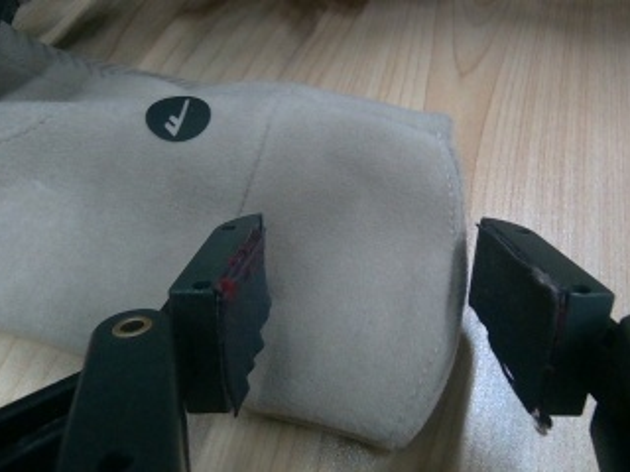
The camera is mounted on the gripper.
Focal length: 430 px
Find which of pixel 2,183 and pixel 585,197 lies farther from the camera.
pixel 585,197

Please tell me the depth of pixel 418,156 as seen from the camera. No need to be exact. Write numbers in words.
eleven centimetres

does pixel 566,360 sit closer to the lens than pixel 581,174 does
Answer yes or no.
yes

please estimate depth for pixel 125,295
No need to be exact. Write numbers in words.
ten centimetres

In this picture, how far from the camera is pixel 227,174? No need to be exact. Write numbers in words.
eleven centimetres

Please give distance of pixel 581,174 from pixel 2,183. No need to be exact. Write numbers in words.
seventeen centimetres

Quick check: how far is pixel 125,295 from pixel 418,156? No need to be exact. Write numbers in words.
eight centimetres

